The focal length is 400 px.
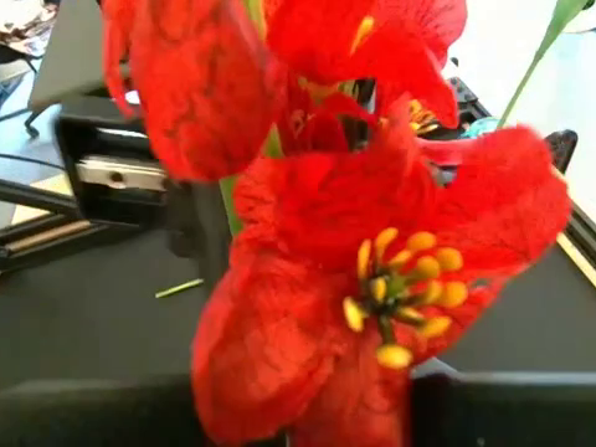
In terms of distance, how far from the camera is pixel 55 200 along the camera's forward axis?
508mm

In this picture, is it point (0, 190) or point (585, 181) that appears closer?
point (0, 190)

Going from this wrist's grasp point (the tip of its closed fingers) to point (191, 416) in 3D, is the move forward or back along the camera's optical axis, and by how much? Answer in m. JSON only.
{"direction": "back", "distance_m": 0.074}

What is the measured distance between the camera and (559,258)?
0.428 meters

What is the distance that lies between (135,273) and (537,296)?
45.9 centimetres

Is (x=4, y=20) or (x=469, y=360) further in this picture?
(x=4, y=20)

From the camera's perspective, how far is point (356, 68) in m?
0.076

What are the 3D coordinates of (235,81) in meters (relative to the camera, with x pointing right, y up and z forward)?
(-0.010, 0.023, 0.064)

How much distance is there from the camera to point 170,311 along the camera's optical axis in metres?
0.474

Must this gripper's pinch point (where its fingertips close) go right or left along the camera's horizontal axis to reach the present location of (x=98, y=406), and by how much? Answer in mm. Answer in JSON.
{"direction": "left", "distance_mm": 19}

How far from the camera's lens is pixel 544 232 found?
0.072 meters

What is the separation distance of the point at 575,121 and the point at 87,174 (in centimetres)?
196.4

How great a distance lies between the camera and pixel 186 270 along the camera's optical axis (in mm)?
505

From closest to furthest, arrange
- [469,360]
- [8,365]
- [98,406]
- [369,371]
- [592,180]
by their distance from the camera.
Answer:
[98,406]
[369,371]
[469,360]
[8,365]
[592,180]

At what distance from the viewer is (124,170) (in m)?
0.154

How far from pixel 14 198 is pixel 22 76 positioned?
9.763 ft

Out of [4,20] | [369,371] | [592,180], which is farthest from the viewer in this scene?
[4,20]

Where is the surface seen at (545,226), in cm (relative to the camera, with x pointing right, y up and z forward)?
(4.2, -0.1, 7.2)

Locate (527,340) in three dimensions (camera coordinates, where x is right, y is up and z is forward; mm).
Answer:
(209, -107, 384)

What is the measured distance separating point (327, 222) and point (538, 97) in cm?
207.9

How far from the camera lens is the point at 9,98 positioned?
2.796m

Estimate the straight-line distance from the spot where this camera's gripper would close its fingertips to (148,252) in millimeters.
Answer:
474

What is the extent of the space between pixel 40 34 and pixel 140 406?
7.915 feet

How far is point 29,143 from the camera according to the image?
2.357 m

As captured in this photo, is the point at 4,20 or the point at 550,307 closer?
the point at 550,307

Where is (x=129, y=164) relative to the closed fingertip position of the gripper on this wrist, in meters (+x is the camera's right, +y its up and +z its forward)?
(-0.068, 0.042, 0.044)

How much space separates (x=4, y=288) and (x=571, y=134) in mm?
761
